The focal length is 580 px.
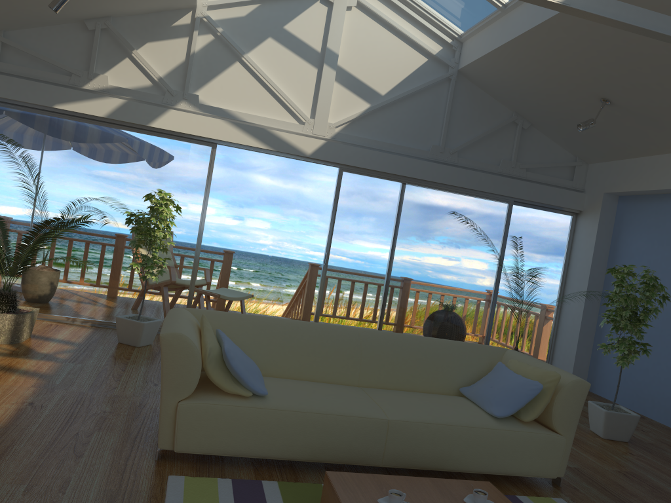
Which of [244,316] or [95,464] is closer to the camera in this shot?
[95,464]

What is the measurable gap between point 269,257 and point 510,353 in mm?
9029

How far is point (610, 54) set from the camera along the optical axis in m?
4.69

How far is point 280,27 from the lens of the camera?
19.4ft

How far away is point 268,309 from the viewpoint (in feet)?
41.6

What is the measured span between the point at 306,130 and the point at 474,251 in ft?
7.57

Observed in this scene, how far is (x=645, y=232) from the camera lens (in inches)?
237

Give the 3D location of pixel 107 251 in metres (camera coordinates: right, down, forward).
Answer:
(-2.24, 0.00, 5.69)

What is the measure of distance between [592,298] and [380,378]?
3.81 metres

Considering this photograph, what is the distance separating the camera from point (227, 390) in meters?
2.90

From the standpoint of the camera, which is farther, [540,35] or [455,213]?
[455,213]

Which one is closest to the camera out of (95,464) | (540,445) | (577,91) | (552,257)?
(95,464)

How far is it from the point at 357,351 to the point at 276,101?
322 cm

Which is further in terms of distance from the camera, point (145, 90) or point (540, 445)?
point (145, 90)

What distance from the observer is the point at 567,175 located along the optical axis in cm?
677

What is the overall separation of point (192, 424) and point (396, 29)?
15.9 ft

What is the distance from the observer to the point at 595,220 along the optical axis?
650cm

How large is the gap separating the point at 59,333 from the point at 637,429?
514cm

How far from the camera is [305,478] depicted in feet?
9.63

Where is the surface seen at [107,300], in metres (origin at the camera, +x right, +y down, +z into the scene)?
(-2.24, 0.48, 5.72)

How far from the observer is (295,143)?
233 inches

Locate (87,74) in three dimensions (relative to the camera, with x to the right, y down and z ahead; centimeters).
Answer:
(-234, -167, 549)

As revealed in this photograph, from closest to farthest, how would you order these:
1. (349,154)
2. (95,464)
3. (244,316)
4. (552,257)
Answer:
(95,464) < (244,316) < (349,154) < (552,257)
